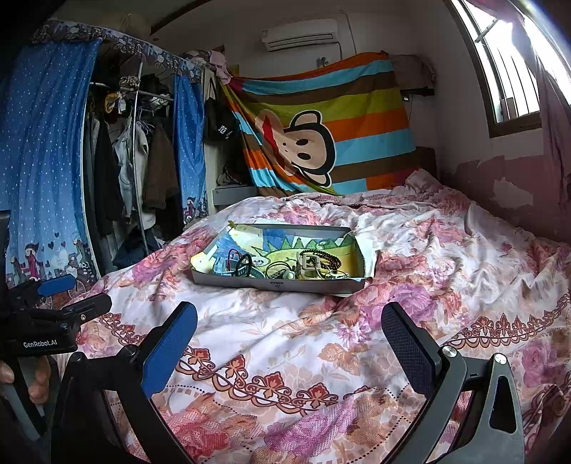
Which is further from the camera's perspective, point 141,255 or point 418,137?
point 418,137

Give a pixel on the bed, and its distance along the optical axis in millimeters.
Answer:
(271, 336), 253 millimeters

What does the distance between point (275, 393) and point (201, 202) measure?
1416 millimetres

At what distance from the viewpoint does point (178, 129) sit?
1132mm

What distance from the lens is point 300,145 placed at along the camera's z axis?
1710 mm

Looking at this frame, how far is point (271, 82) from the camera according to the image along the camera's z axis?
1526mm

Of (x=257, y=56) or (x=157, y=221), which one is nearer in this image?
(x=157, y=221)

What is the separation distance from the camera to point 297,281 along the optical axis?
0.39m

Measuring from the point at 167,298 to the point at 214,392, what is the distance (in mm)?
221

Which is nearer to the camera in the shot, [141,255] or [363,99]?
[141,255]

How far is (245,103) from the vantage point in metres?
1.57

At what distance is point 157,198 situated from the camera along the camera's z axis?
41.47 inches

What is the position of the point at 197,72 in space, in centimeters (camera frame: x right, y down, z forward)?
(-69.8, -131.5, 122.6)

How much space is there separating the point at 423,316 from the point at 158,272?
0.53m

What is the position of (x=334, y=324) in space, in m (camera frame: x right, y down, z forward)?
(0.064, 0.114, 0.280)

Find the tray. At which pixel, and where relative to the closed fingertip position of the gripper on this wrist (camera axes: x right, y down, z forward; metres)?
[278,284], offset (-0.016, 0.042, 0.266)

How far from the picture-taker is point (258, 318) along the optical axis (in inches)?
12.78

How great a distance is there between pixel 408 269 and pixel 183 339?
1.348 feet

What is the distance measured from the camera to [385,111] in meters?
1.50
